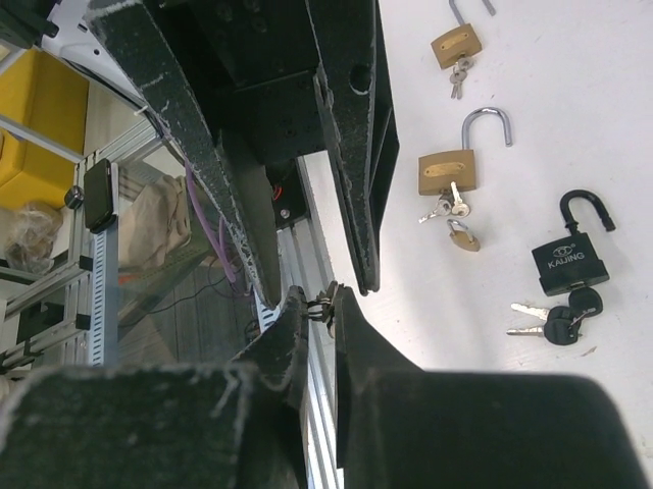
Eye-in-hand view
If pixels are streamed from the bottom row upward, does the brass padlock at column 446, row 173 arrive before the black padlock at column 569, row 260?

no

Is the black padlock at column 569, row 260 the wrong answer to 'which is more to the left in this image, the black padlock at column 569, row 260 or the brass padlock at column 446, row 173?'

yes

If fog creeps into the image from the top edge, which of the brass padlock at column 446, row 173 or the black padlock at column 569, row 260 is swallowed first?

the brass padlock

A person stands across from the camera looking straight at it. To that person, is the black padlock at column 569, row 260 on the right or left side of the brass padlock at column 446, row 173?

left

